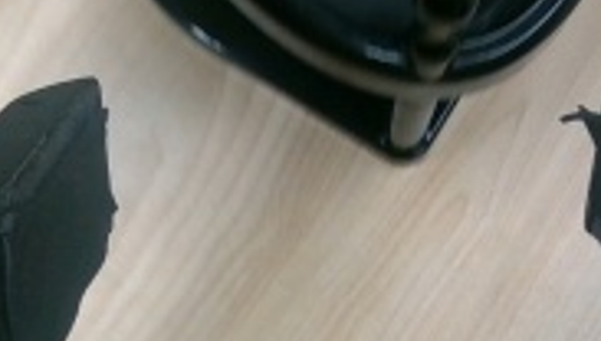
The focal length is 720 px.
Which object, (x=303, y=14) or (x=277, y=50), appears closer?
(x=303, y=14)

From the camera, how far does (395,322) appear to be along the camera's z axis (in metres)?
0.30

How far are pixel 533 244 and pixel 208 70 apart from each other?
0.526 feet

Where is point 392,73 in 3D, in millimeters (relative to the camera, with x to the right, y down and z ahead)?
(26, -27, 199)

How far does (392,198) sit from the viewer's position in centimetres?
30.7

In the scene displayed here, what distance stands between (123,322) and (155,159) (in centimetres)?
7.1

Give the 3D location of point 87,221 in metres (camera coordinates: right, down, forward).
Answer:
(-0.028, 0.007, 0.093)

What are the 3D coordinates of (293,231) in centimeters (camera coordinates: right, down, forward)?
(-0.3, 2.6, 30.6)

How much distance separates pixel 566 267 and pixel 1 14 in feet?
0.92

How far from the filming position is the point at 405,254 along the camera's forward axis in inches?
11.89

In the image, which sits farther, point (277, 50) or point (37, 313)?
point (277, 50)

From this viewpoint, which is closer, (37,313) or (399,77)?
(37,313)

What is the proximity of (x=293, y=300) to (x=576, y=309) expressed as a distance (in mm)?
116

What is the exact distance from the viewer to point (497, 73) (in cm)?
21.1

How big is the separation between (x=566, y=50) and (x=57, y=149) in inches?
10.97

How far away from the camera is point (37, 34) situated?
0.33 m

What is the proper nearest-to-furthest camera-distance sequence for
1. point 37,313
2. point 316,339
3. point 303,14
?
1. point 37,313
2. point 303,14
3. point 316,339

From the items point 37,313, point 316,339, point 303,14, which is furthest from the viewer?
point 316,339

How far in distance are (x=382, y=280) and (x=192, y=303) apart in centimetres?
8.1

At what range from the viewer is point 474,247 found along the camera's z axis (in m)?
0.30

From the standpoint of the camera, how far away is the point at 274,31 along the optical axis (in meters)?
0.20

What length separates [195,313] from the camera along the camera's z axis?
0.994 ft

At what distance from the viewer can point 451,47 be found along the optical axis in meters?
0.19
